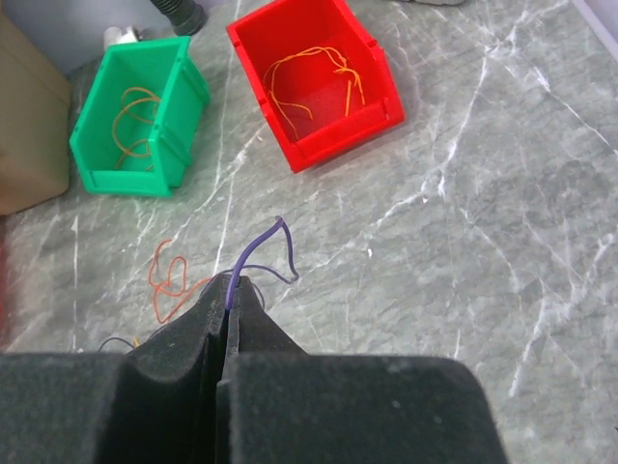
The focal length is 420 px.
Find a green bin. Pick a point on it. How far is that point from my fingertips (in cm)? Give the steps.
Where the fingertips would meet: at (231, 282), depth ~ 14.9 cm
Green bin: at (151, 65), depth ~ 52.1 cm
Ahead = object depth - fingertip depth = 52.1 - 14.9 = 37.2 cm
Right of the fingertips ~ -11.5 cm
Down from the fingertips ~ -22.4 cm
Total distance = sqrt(ahead**2 + right**2 + down**2) = sqrt(37.2**2 + (-11.5)**2 + (-22.4)**2) = 44.9 cm
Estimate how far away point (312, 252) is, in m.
0.415
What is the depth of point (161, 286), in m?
0.460
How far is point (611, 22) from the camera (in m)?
0.403
